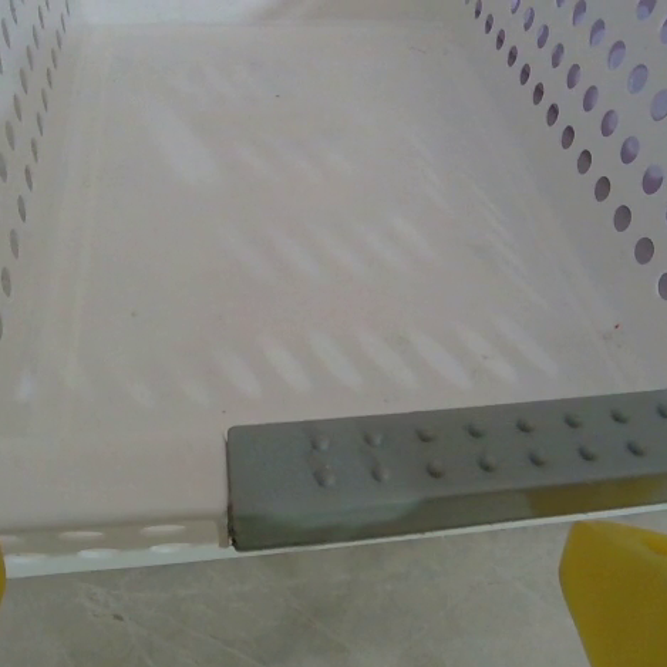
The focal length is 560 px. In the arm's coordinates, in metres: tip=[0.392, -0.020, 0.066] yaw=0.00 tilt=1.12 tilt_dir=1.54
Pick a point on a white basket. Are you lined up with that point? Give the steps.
White basket: at (137, 228)
Going straight down, the gripper lands at: (281, 554)
Gap right in the image ≈ -0.046 m
Gap up in the image ≈ 0.124 m
Image right, in the arm's axes = (cos(yaw), sin(yaw)) = (cos(0.00), sin(0.00)) = (1.000, 0.000)
Image up, in the arm's axes = (-sin(yaw), cos(yaw)) = (0.000, 1.000)
Move = gap right * image right + gap up * image up = -0.046 * (1.000, 0.000) + 0.124 * (0.000, 1.000) = (-0.046, 0.124) m
Target = tip + move = (0.392, -0.020) + (-0.046, 0.124) = (0.346, 0.104) m
Distance to move = sqrt((-0.046)^2 + 0.124^2) = 0.132 m
Lined up (within 0.02 m)? 0.132 >= 0.02, so no
